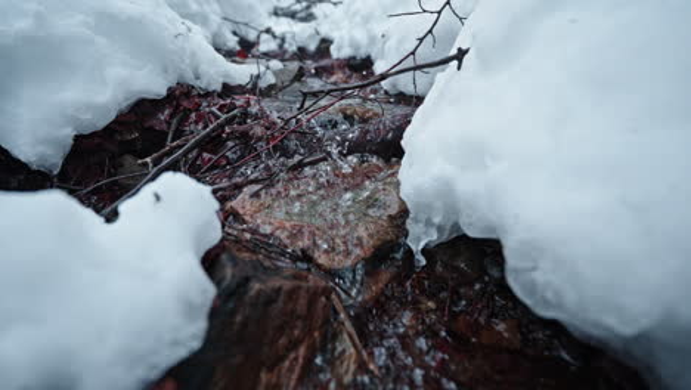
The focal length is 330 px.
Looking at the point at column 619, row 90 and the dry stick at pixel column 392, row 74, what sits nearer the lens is the point at column 619, row 90.
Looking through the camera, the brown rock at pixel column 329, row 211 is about 49.1 cm away.
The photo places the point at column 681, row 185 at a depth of 28.3 cm.
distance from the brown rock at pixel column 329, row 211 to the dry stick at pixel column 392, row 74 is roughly 20.8 cm
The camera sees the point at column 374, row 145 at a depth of 60.7 cm.
